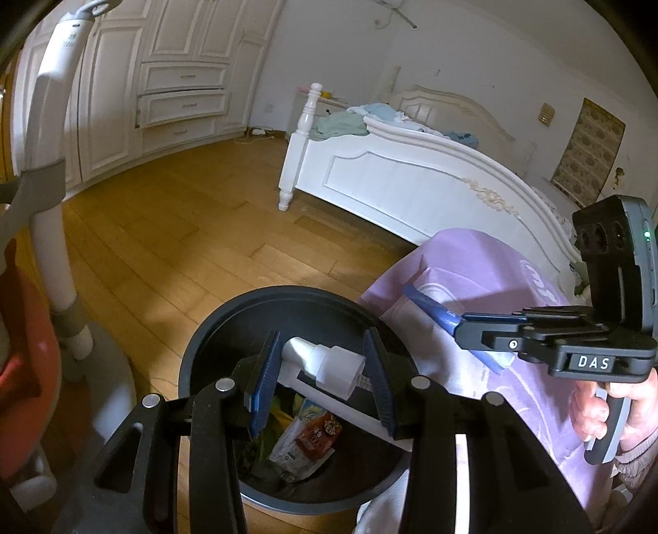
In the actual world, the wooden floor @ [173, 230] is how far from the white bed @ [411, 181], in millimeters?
About 1045 mm.
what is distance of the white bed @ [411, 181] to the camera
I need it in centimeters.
About 99.5 cm.
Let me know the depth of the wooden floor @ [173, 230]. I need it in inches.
About 36.6 in.
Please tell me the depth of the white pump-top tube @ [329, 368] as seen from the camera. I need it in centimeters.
About 11.0 cm.
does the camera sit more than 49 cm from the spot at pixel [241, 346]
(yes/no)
No.
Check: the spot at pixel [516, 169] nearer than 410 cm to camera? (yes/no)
Yes.
